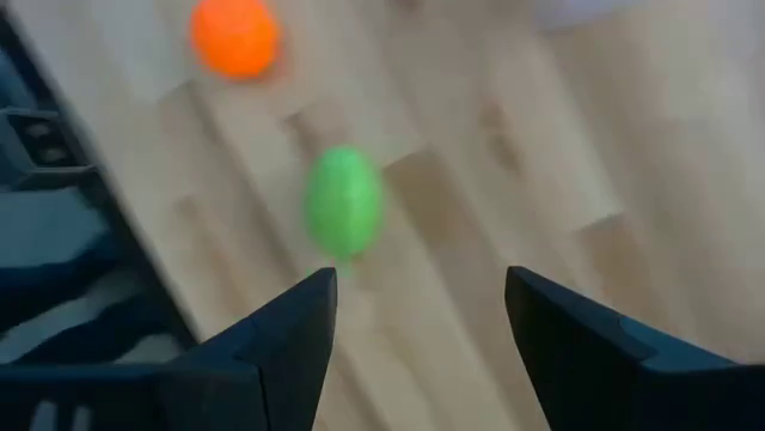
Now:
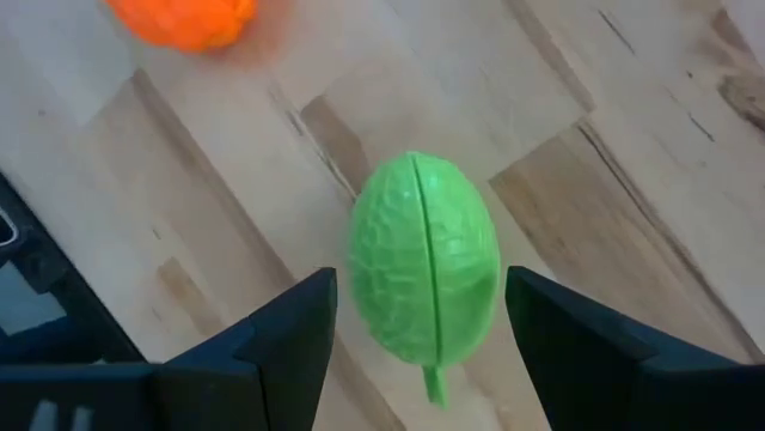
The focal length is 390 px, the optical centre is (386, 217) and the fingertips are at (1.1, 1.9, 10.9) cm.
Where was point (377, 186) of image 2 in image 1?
[323, 159]
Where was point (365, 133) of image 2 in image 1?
[320, 136]
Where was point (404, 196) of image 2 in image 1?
[335, 166]
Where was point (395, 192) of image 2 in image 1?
[331, 165]
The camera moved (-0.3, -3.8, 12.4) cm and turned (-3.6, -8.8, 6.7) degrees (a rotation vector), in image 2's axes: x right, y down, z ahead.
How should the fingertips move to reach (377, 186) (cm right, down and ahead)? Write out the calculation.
Match in image 1: (323, 159)
Lens distortion: small
With the camera's turn undone = (323, 159) rotated by (3.6, 8.8, -6.7) degrees = (375, 139)
Parallax in y = 139 - 186 = -47 px
Pixels from centre = 139 - 217 = -78 px
Depth = (focal length × move down - pixels from centre × move ahead) / parallax = (390 × (-3.8) - (-78) × 12.4) / (-47) = (-1482 - (-967.2)) / (-47) = -514.8 / (-47) = 11.0 cm
Right of the camera = (x - centre x) × depth / focal length = (377 - 386) × 11.0 / 390 = -0.3 cm
Down from the camera = (y - centre y) × depth / focal length = (186 - 217) × 11.0 / 390 = -0.9 cm
From the fingertips = (right, down, depth) - fingertips = (-0.3, -0.9, 11.0) - (1.1, 1.9, 10.9) = (-1.4, -2.8, 0.1) cm
Between the fingers? no
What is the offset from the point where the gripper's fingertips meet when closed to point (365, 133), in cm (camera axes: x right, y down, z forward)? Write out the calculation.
Match in image 1: (320, 136)
Lens distortion: small, but there's too little parallax to triangulate reliably
Depth by eye ≈ 14.4 cm
Right of the camera = (x - centre x) × depth / focal length = (365 - 386) × 14.4 / 390 = -0.8 cm
Down from the camera = (y - centre y) × depth / focal length = (133 - 217) × 14.4 / 390 = -3.1 cm
From the fingertips = (right, down, depth) - fingertips = (-0.8, -3.1, 14.4) - (1.1, 1.9, 10.9) = (-1.9, -5.0, 3.5) cm
Between the fingers? no
